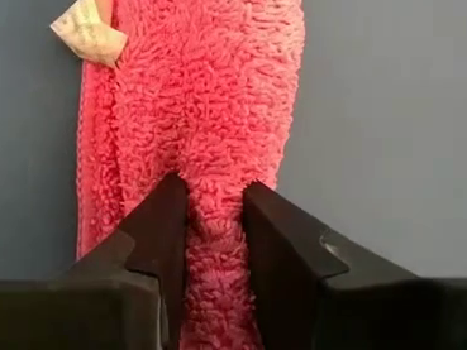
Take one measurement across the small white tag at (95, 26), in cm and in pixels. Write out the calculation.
Physical span ~ 1.8 cm
Endpoints: (73, 4), (120, 51)
Span in the image = sqrt((120 - 73)**2 + (51 - 4)**2) = 66 px
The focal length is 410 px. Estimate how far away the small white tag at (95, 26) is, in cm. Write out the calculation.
Distance from the camera = focal length * physical span / span in the image = 410 * 1.8 / 66 = 11.2 cm
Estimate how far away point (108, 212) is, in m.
0.107
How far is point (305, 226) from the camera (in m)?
0.075
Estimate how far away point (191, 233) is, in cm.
9.6
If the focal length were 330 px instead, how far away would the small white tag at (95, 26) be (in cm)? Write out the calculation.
Distance from the camera = focal length * physical span / span in the image = 330 * 1.8 / 66 = 9.0 cm
